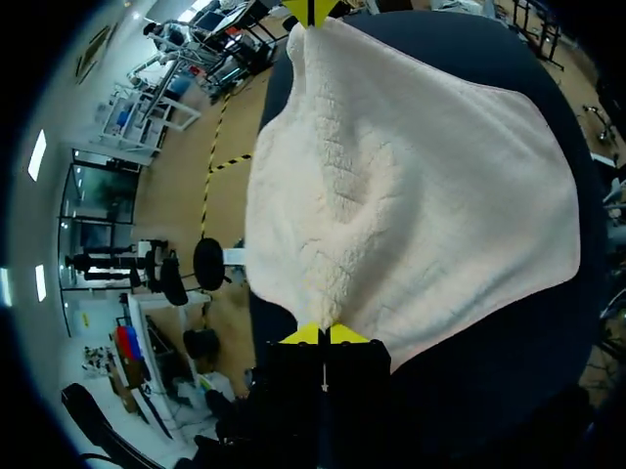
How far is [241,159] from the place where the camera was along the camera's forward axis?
1.438 meters

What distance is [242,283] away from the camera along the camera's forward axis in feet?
4.431

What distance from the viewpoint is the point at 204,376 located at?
4.327 ft

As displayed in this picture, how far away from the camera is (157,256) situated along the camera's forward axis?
203.3cm

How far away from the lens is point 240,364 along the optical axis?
1.366 meters

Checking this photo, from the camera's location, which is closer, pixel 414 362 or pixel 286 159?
pixel 414 362

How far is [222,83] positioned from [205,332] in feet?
8.077

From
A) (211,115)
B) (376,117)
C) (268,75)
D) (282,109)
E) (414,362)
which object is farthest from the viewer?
(211,115)

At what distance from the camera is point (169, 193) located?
2.033 meters

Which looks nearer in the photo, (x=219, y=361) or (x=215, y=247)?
(x=215, y=247)

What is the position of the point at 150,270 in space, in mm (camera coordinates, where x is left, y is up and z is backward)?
(1872, -314, -1690)

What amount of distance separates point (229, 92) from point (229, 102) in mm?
181

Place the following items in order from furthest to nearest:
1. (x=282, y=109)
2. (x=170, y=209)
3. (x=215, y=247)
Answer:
1. (x=170, y=209)
2. (x=215, y=247)
3. (x=282, y=109)

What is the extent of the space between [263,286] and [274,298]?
2.6 centimetres

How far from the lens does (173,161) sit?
207.1 centimetres

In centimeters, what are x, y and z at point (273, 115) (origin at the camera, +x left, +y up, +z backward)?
(9.6, 25.5, -35.6)

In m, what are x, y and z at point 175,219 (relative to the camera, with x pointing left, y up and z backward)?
(1.628, 0.250, -1.904)

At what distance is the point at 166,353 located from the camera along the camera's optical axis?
178.2 centimetres

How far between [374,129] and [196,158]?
2.256 metres

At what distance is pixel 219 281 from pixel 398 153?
1.089 m

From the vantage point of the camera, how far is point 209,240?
3.383 ft

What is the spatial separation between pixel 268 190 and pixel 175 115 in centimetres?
358.4
